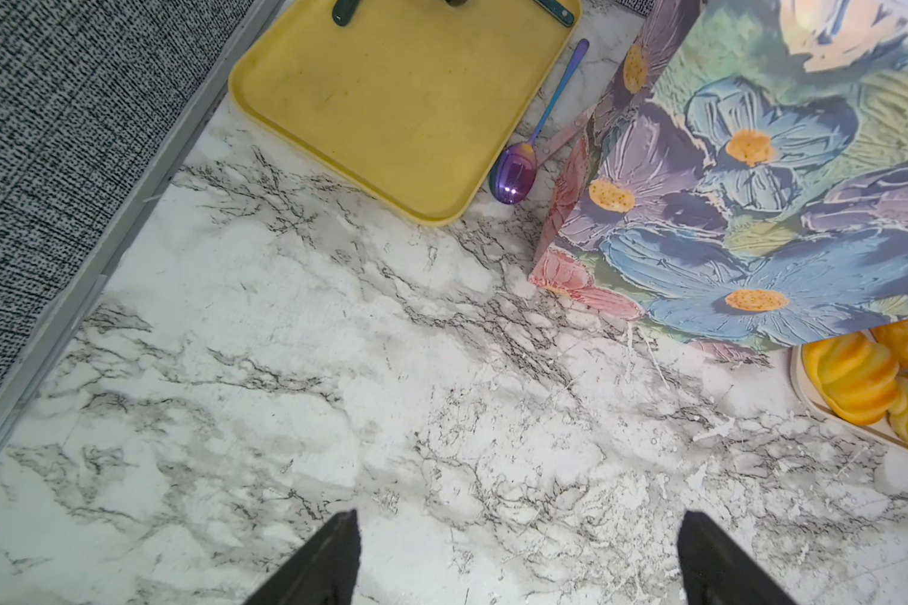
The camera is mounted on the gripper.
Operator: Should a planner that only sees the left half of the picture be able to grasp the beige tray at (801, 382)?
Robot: no
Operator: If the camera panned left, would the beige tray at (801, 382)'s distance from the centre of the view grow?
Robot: yes
